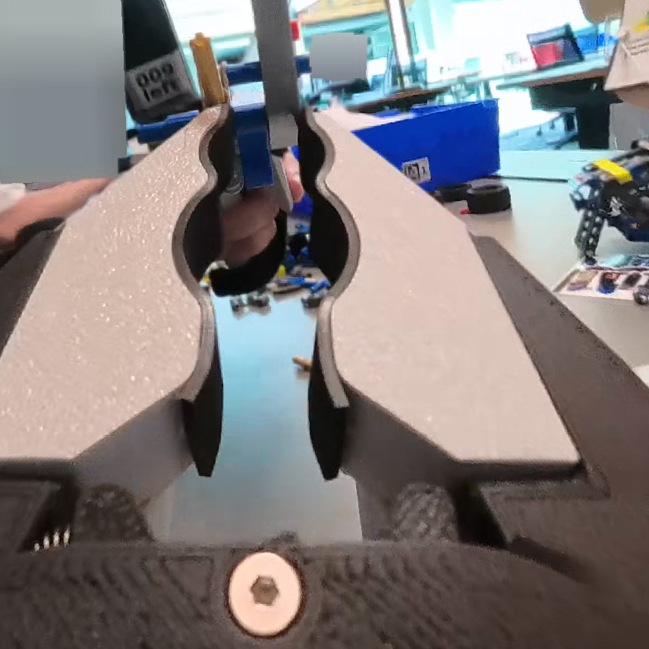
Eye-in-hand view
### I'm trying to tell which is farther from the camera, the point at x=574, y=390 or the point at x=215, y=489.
the point at x=215, y=489

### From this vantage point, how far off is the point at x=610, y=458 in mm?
about 73 mm

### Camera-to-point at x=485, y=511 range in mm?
about 69 mm

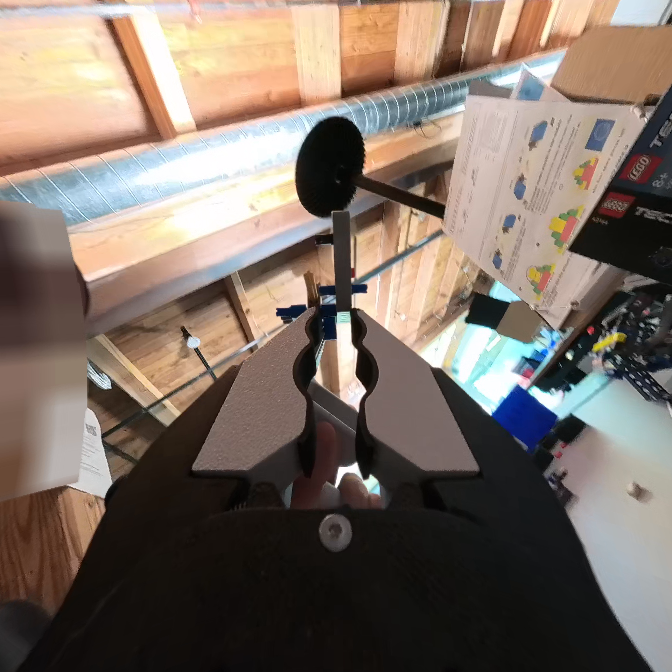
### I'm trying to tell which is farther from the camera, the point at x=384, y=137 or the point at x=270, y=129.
the point at x=384, y=137

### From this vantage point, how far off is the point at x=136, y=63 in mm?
about 1646 mm

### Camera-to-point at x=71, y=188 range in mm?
about 1299 mm

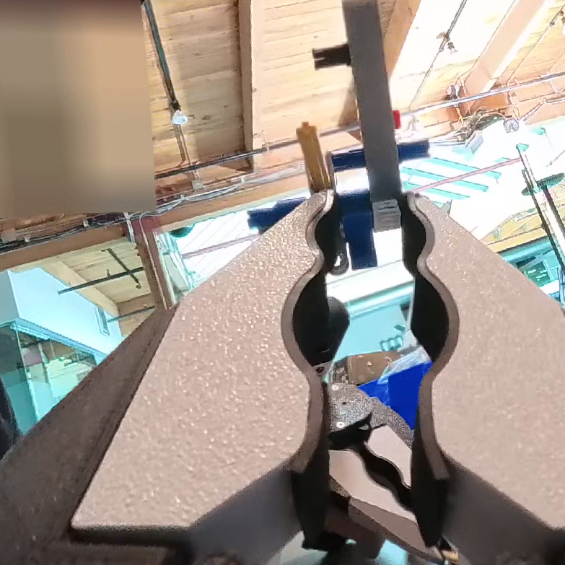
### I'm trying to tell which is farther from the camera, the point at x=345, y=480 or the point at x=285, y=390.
the point at x=345, y=480

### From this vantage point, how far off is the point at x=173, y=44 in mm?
about 4080 mm

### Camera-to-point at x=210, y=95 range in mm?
about 4763 mm

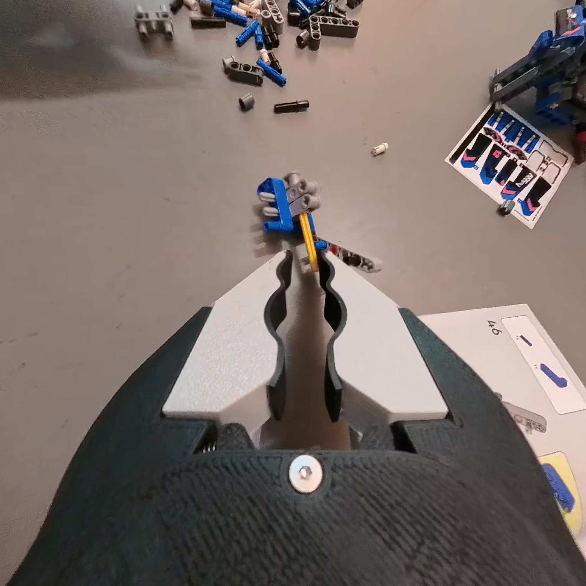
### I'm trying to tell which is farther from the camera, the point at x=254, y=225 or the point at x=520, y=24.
the point at x=520, y=24

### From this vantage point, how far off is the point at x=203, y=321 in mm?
about 90 mm

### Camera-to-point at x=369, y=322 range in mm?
about 88 mm

